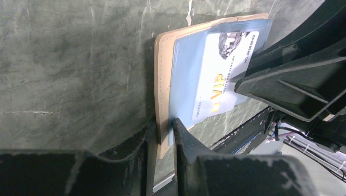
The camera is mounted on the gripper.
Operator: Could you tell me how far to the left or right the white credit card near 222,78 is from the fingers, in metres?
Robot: right: 0.052
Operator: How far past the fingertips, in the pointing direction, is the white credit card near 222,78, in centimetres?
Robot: 3.7
